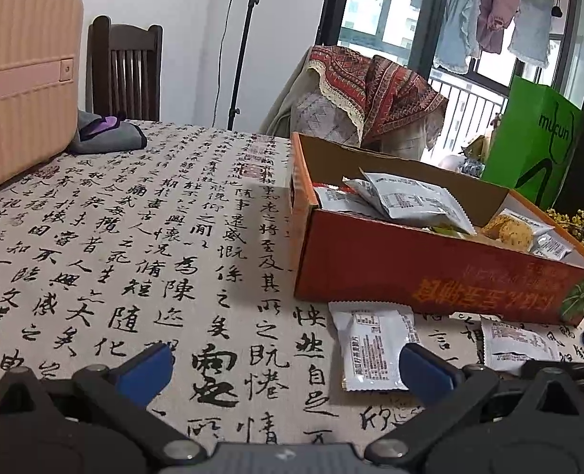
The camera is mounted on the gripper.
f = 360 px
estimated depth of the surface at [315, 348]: 207mm.
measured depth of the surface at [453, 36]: 2121mm.
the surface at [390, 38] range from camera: 2494mm.
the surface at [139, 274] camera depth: 233mm.
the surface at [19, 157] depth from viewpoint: 310mm.
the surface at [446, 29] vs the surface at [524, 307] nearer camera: The surface at [524, 307].
